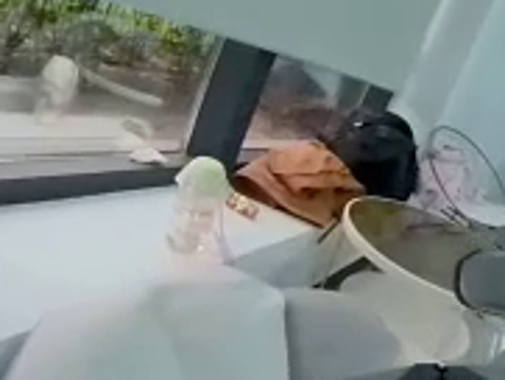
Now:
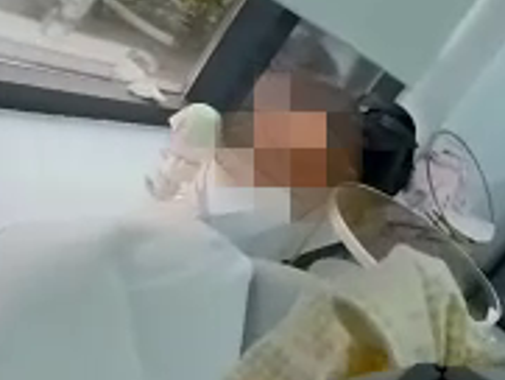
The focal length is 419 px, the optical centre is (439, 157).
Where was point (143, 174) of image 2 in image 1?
[163, 234]
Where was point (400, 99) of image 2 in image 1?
[391, 106]
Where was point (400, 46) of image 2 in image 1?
[379, 57]
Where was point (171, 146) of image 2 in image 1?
[183, 202]
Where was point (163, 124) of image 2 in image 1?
[170, 183]
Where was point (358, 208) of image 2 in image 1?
[374, 219]
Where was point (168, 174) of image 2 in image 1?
[186, 229]
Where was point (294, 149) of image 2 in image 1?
[299, 178]
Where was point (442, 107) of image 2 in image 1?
[433, 105]
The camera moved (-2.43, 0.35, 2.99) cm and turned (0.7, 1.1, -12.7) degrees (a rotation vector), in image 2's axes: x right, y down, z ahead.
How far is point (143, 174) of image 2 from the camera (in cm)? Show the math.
In image 1: (163, 234)
Lens distortion: too large to triangulate
Depth ≈ 71.2 cm
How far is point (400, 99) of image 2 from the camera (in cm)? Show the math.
In image 1: (391, 106)
Lens distortion: small
Corrected for the turn = (391, 106) rotated by (-0.7, -1.1, 12.7) degrees = (395, 101)
Disparity in x = 395 - 400 = -5 px, too small to triangulate
Depth ≈ 188.2 cm
